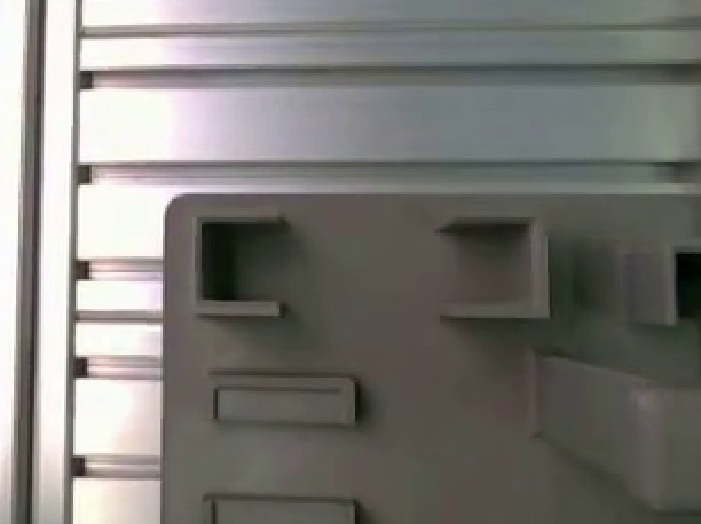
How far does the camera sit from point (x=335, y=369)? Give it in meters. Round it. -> 0.36 meters
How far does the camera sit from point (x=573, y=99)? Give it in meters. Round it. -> 0.37 meters
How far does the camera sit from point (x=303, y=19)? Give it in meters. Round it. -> 0.37 meters
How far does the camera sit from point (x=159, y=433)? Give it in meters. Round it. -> 0.36 meters
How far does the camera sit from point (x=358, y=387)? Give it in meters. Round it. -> 0.36 meters
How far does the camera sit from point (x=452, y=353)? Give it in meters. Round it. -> 0.36 meters
